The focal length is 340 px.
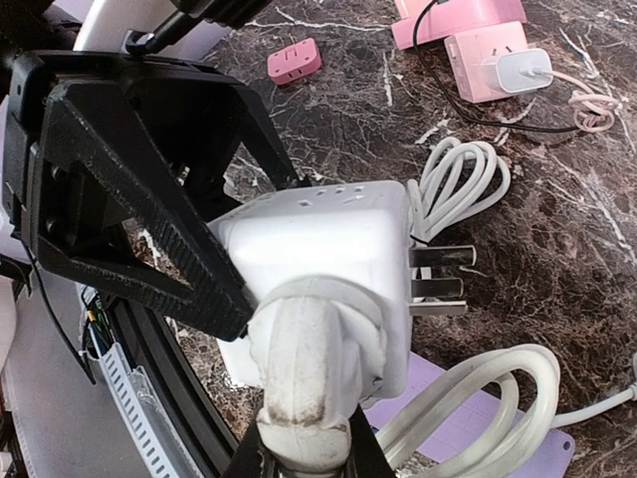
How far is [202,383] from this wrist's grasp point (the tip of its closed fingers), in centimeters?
24.1

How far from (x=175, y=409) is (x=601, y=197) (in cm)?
42.8

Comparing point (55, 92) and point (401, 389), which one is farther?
point (401, 389)

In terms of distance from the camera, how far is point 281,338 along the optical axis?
0.223 ft

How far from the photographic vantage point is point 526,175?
235mm

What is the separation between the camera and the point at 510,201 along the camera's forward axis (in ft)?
0.77

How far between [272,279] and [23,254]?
702mm

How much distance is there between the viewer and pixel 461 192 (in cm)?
22.8

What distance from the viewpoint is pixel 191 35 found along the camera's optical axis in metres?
0.48

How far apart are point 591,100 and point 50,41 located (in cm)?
25.9

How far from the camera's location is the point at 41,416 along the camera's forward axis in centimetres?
39.3

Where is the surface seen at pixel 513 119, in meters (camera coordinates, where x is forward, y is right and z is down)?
(0.254, 0.182, -0.107)

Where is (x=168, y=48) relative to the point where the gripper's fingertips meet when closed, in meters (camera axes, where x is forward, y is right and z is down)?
(0.027, -0.060, -0.133)

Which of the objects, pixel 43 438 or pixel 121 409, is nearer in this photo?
pixel 121 409

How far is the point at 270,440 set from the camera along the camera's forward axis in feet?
0.20

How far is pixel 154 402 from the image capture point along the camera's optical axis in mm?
305

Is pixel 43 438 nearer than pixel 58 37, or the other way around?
pixel 58 37

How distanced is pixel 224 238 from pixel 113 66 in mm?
75

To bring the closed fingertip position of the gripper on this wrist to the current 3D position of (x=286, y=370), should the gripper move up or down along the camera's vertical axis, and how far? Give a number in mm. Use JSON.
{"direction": "up", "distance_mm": 26}

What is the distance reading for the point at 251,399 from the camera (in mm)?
268

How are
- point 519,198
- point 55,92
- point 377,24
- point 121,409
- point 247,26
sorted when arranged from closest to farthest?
1. point 55,92
2. point 519,198
3. point 121,409
4. point 377,24
5. point 247,26

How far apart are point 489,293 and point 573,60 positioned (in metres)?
0.26

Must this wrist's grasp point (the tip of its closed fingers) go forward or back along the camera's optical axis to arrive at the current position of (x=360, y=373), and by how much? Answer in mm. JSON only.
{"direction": "back", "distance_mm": 17}

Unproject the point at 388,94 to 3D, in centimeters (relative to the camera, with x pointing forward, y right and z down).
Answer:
(31.7, 8.0, -14.7)

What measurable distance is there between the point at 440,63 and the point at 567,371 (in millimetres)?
306

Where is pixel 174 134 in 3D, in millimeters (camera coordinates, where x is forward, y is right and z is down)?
(128, -55, -43)

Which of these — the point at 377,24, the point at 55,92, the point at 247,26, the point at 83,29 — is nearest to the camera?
the point at 55,92
